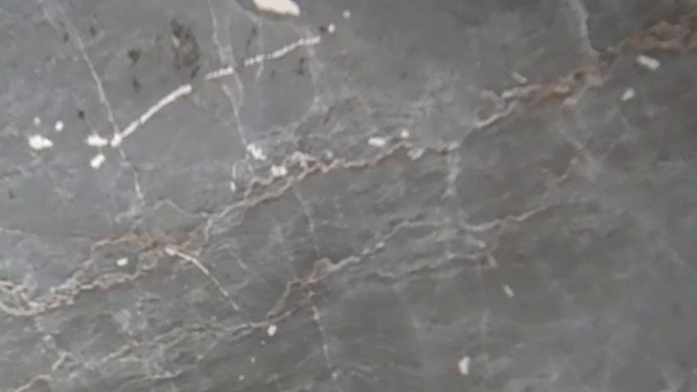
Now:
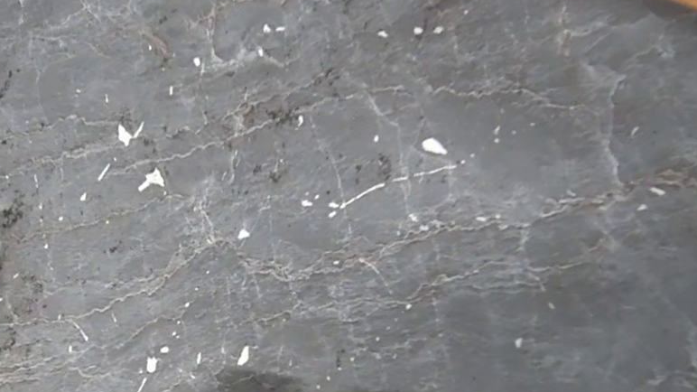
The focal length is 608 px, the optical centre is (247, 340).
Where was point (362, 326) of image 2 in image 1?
[193, 383]
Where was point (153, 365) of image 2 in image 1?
out of view
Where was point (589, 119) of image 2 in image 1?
out of view
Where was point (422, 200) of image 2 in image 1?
[268, 115]
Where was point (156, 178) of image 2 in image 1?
out of view
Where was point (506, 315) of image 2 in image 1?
[439, 320]
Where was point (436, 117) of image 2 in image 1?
out of view
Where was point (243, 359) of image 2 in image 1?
out of view
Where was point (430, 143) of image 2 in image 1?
out of view
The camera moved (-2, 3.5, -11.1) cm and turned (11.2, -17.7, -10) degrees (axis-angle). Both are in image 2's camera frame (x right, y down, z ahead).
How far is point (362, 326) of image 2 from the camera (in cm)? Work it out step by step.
In image 1: (193, 383)
Lens distortion: small
With the camera's turn undone = (193, 383) rotated by (-11.2, 17.7, 10) degrees = (366, 514)
Parallax in y = 514 - 326 = 188 px
Pixels from centre = 514 - 340 = 174 px
Depth = (focal length * move down - pixels from centre * move ahead) / parallax = (608 * 3.5 - 174 * (-11.1)) / 188 = (2128 - (-1931.4)) / 188 = 4059.4 / 188 = 21.6 cm
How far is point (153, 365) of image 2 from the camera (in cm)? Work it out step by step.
In image 1: out of view, so can't triangulate
Estimated depth ~ 23.5 cm
